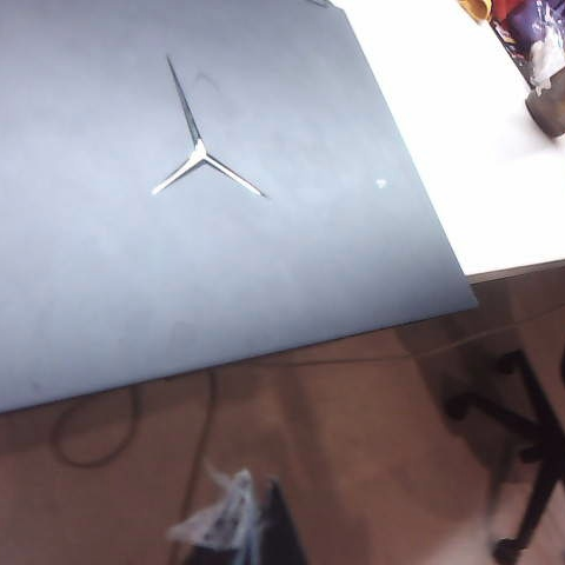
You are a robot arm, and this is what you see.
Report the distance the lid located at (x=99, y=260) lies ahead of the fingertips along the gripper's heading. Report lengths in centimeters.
~10.6 centimetres
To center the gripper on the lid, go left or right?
left
